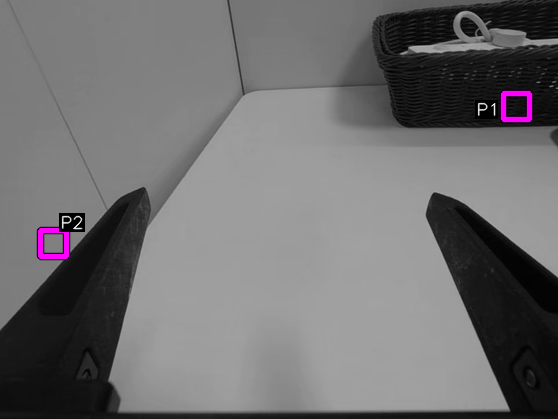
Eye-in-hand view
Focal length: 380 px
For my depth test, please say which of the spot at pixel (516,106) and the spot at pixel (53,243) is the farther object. The spot at pixel (516,106)
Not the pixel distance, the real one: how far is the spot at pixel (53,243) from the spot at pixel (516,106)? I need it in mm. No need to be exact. Approx. 497 millimetres
